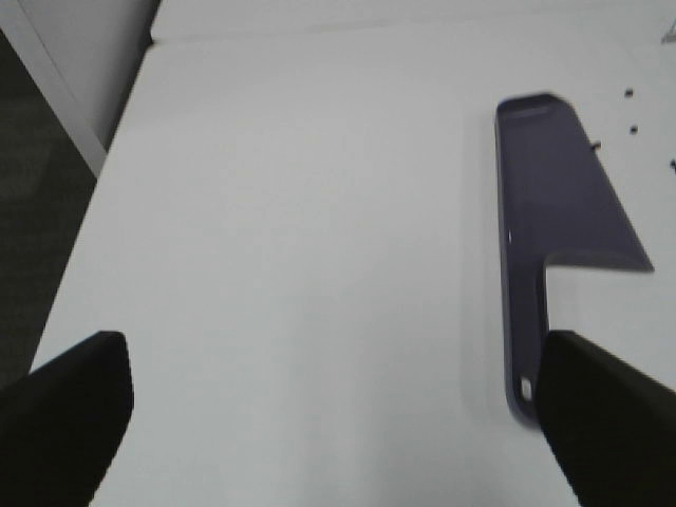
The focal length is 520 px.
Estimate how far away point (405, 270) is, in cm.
43.4
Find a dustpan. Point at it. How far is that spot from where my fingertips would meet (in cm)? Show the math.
Where the fingertips would meet: at (335, 367), depth ≈ 12.1 cm
Dustpan: at (556, 201), depth ≈ 46.1 cm
Forward = object depth - fingertip depth = 46.1 - 12.1 = 34.0 cm
Right of the fingertips ≈ 19.3 cm
Down from the fingertips ≈ -5.7 cm
Total distance = √(forward² + right² + down²) = √(34.0² + 19.3² + (-5.7)²) = 39.5 cm
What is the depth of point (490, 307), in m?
0.41
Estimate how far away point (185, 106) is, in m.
0.58
